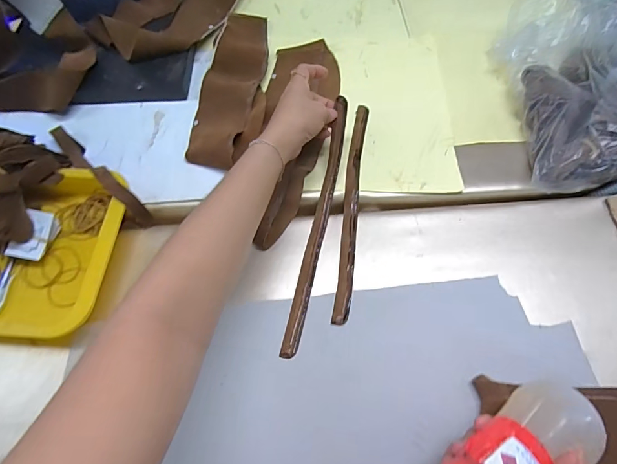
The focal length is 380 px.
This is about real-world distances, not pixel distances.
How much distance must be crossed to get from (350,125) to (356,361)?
1.055 feet

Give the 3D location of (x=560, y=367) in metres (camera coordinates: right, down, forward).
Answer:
(0.259, 0.139, 0.387)

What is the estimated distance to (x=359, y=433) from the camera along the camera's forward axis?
371mm

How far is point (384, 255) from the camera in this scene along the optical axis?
0.45 meters

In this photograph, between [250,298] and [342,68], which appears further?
[342,68]

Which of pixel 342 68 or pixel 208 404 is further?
pixel 342 68

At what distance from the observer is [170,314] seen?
10.33 inches

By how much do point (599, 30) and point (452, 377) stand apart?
0.53m

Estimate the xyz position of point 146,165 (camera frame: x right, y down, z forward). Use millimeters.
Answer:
(-221, -91, 522)

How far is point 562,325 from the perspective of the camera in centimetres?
40.4

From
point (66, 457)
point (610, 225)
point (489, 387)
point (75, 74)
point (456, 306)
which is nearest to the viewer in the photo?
point (66, 457)

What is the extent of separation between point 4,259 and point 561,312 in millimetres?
636

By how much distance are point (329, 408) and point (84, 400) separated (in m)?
0.24

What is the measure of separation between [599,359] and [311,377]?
297 millimetres

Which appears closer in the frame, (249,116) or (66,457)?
(66,457)

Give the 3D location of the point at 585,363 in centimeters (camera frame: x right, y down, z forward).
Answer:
(28.5, 13.5, 38.7)

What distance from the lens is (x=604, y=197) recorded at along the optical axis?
1.571 feet

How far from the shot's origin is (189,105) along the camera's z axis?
1.857 ft

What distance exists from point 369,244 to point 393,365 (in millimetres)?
140

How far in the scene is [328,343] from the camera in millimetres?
407

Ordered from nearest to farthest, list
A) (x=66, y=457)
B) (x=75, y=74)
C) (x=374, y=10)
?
(x=66, y=457)
(x=75, y=74)
(x=374, y=10)

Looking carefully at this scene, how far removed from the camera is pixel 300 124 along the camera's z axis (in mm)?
394

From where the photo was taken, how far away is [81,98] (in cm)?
55.9
